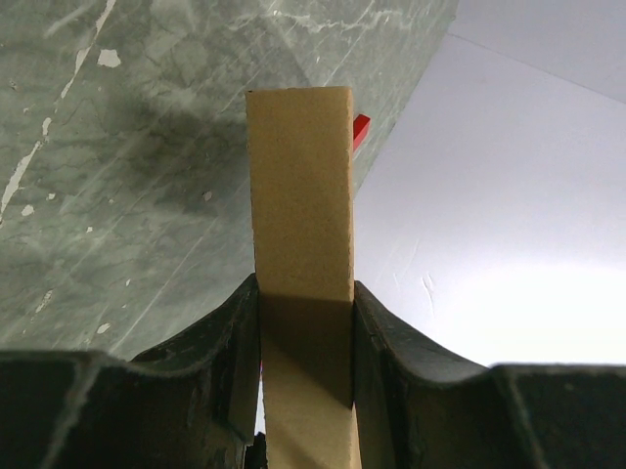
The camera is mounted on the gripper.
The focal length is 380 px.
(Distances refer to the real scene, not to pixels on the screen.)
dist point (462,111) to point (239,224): 59.4 centimeters
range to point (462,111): 72.7 centimeters
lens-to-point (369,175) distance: 74.9 centimeters
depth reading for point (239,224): 30.0 centimeters
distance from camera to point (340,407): 12.4 centimeters
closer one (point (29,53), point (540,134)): point (29,53)
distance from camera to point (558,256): 67.3 centimeters
